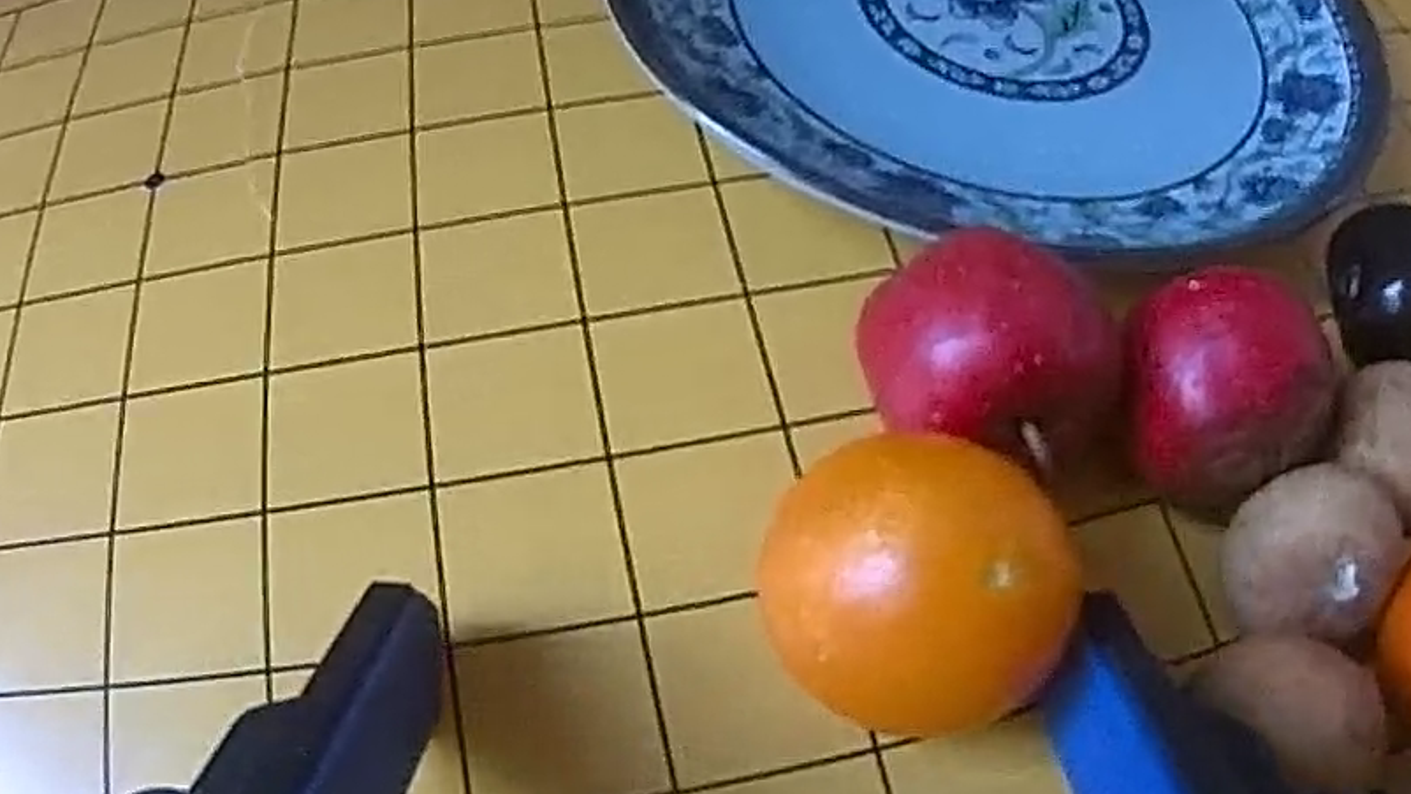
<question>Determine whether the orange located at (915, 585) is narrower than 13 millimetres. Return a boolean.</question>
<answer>False</answer>
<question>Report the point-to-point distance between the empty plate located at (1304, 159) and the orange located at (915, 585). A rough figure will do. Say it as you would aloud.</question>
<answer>One hundred eighteen millimetres</answer>
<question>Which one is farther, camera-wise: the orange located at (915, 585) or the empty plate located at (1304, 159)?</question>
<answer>The empty plate</answer>
